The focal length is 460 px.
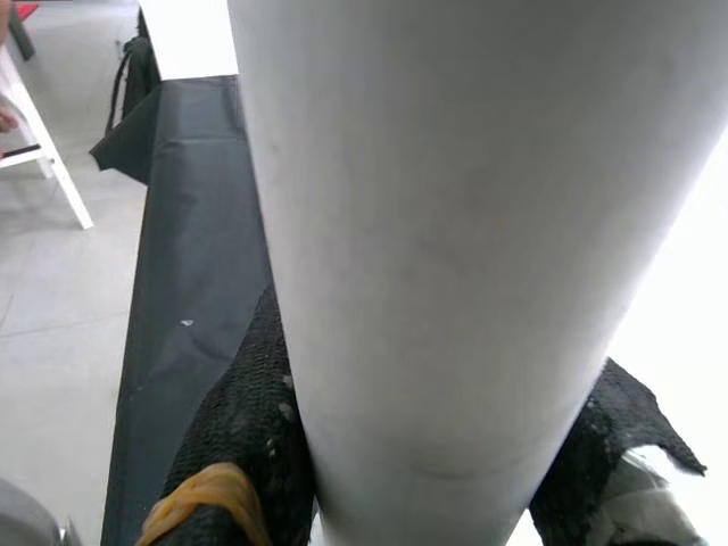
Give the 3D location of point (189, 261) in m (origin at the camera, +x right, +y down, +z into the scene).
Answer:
(-0.118, -0.005, 0.310)

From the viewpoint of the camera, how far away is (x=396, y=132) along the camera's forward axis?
3.8cm

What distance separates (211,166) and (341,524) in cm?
36.3

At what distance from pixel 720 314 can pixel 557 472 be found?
262mm

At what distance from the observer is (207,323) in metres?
0.273

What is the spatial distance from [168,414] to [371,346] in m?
0.220

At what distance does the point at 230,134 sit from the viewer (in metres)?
0.422

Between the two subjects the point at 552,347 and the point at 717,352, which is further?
the point at 717,352

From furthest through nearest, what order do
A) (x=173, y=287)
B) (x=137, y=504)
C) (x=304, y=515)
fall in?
(x=173, y=287), (x=137, y=504), (x=304, y=515)

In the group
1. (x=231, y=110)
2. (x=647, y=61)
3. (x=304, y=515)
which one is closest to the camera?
(x=647, y=61)

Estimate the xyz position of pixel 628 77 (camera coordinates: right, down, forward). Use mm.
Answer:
(20, -14, 34)

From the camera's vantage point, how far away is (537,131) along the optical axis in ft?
0.118

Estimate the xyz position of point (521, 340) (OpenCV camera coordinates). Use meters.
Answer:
(0.017, 0.008, 0.048)

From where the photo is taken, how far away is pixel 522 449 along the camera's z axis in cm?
5.3

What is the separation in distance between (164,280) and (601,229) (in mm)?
301

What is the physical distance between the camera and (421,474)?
0.173 feet

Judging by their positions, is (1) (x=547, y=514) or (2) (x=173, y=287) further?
(2) (x=173, y=287)

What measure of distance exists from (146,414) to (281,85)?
0.786ft

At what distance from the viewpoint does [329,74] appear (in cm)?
3.7

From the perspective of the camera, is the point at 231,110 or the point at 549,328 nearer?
the point at 549,328

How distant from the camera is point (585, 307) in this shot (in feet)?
0.156

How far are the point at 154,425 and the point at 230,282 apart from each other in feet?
0.321

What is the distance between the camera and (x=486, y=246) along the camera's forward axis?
0.137ft
